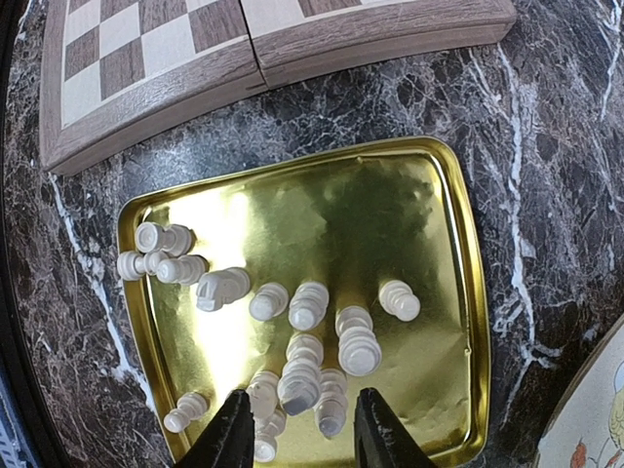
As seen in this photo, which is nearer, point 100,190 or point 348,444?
point 348,444

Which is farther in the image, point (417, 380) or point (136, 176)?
point (136, 176)

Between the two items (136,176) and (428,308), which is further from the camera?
(136,176)

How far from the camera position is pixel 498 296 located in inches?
5.94

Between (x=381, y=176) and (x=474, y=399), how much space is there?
128mm

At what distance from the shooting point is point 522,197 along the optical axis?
150mm

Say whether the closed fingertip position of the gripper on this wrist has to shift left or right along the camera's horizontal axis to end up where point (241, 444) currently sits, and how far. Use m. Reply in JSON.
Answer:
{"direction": "left", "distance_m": 0.017}

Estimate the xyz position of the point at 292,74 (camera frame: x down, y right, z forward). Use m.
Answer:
(-0.080, -0.005, 0.153)

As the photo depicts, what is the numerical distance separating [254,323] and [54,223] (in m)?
0.152

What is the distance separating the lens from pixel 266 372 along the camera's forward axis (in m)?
0.159

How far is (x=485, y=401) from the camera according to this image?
0.469 feet

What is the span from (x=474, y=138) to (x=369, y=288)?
95mm

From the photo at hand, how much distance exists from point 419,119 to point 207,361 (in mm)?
168

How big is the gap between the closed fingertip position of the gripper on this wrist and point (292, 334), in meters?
0.065

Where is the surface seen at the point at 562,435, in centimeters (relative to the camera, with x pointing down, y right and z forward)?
(11.6, 15.0, 12.9)

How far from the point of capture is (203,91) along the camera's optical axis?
5.72 inches

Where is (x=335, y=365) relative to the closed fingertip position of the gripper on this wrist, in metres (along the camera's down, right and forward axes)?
(0.013, 0.016, 0.063)

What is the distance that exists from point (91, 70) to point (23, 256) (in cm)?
14.0

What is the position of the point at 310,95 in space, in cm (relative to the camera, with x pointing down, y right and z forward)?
(-7.2, 0.4, 16.3)

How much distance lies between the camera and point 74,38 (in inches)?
6.12

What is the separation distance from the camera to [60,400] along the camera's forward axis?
0.587 feet

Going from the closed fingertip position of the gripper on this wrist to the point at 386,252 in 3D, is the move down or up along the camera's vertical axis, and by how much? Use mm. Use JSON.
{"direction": "up", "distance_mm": 44}

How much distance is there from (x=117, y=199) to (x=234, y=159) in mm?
76

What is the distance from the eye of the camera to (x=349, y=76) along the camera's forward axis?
16.1 cm

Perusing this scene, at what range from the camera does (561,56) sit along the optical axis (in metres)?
0.146
